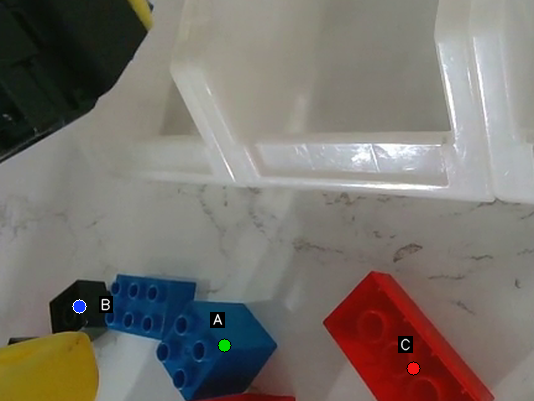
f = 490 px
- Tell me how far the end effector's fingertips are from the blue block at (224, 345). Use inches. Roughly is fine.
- approximately 5 inches
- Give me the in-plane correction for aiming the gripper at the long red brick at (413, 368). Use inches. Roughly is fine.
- right 1 inch, down 3 inches
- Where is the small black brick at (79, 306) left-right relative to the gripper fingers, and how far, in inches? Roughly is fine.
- left 6 inches
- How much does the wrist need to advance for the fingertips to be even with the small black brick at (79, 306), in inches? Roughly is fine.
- approximately 6 inches
